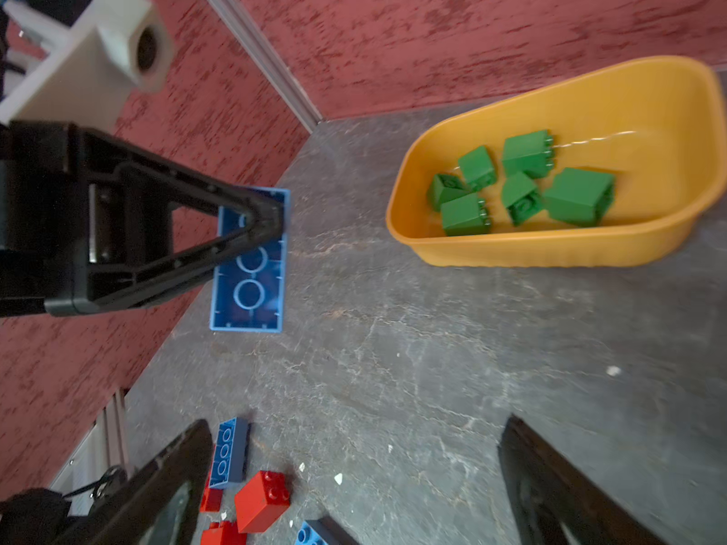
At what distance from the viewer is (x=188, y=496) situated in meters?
0.08

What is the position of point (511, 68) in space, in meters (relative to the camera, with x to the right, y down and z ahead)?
(0.199, -0.257, 0.413)

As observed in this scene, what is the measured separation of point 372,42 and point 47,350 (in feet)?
2.54

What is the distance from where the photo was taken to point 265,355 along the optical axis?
43.3 cm

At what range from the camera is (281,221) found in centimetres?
14.3

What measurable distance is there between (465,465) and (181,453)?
0.23m

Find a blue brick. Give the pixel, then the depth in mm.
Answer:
[251, 287], 145 mm

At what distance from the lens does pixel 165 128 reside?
0.58 metres

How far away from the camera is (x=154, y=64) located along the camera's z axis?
0.515 ft

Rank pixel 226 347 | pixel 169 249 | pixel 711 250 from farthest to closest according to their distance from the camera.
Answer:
1. pixel 226 347
2. pixel 711 250
3. pixel 169 249

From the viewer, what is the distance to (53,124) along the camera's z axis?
0.10 m

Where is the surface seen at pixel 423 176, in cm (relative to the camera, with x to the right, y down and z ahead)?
(7.4, -11.2, 38.2)

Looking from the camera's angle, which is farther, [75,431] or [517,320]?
[75,431]

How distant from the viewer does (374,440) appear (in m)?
0.29

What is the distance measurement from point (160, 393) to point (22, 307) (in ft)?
1.75

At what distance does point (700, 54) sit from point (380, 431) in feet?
1.51

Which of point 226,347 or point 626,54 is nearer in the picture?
point 626,54

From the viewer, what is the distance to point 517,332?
0.27 meters
